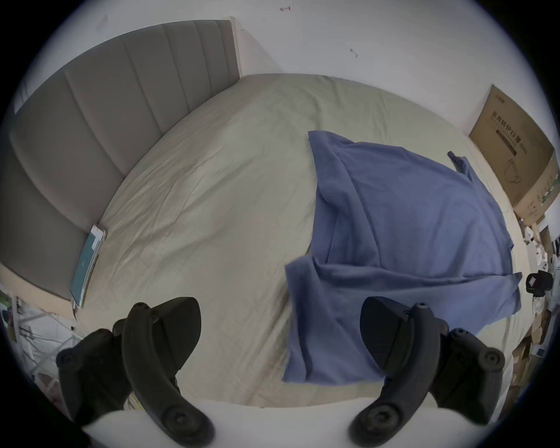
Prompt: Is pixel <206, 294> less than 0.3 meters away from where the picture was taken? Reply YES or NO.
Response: YES

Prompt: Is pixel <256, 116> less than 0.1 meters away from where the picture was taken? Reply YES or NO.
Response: NO

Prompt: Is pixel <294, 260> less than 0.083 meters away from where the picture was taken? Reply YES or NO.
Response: NO

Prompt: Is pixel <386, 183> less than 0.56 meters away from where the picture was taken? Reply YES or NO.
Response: YES

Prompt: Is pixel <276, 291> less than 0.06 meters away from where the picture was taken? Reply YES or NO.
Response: NO

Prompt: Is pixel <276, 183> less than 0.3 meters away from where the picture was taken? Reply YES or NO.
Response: YES

